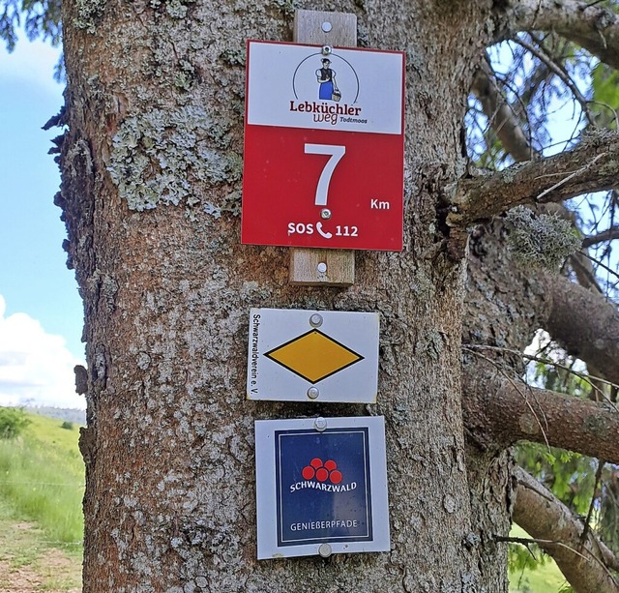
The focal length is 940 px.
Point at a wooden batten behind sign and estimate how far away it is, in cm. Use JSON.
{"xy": [324, 258], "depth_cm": 80.5}
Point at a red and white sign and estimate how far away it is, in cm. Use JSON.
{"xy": [324, 148], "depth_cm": 80.9}
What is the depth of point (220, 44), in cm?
82.6
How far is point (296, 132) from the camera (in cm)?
81.0
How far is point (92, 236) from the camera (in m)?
0.847
